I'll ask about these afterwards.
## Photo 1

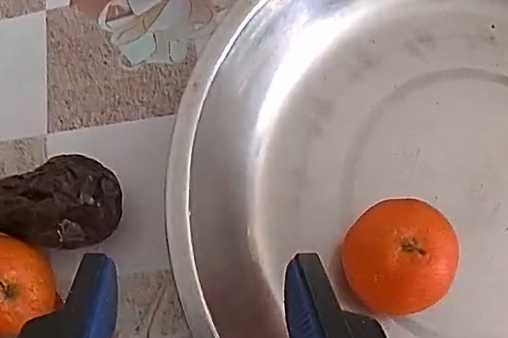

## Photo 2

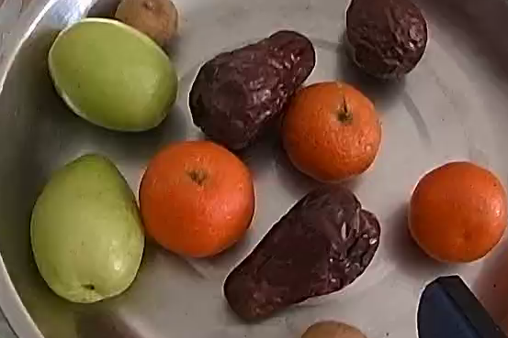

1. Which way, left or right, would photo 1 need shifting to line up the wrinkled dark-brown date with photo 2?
right
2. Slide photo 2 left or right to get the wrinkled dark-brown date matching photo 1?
left
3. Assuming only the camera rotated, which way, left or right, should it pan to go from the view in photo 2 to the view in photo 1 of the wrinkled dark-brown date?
right
